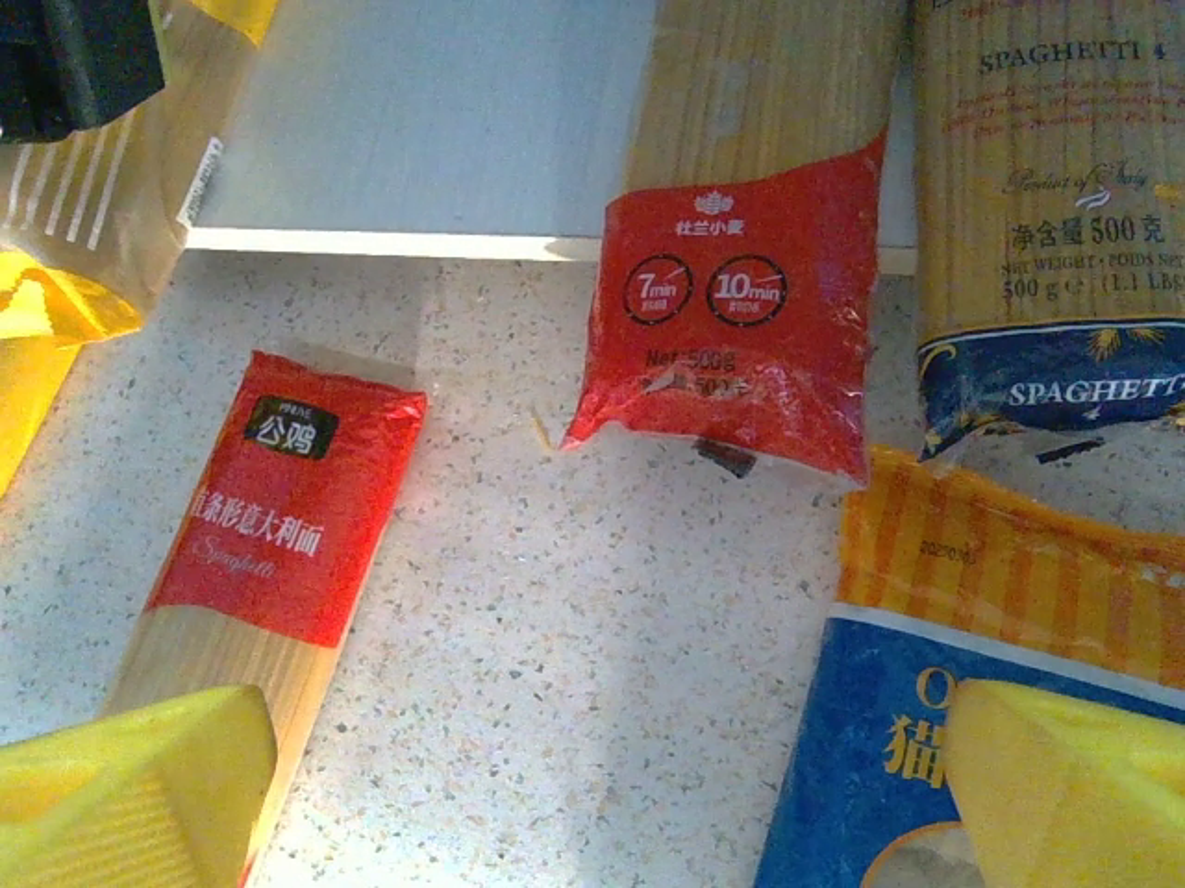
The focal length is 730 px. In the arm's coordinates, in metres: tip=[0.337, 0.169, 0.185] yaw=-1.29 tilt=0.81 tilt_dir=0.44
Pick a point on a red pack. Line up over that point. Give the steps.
Red pack: at (730, 306)
Spot straight below the gripper: (688, 710)
Offset right in the image ≈ 0.022 m
Offset up in the image ≈ 0.102 m
Image right, in the arm's axes = (cos(yaw), sin(yaw)) = (cos(-1.29), sin(-1.29)) = (0.277, -0.961)
Image up, in the arm's axes = (-sin(yaw), cos(yaw)) = (0.961, 0.277)
Move = offset right * image right + offset up * image up = 0.022 * (0.277, -0.961) + 0.102 * (0.961, 0.277) = (0.104, 0.007) m
Target = tip + move = (0.337, 0.169) + (0.104, 0.007) = (0.441, 0.176) m
Distance to move = sqrt(0.104^2 + 0.007^2) = 0.104 m
Lined up before the move (within 0.02 m)? 0.104 >= 0.02, so no
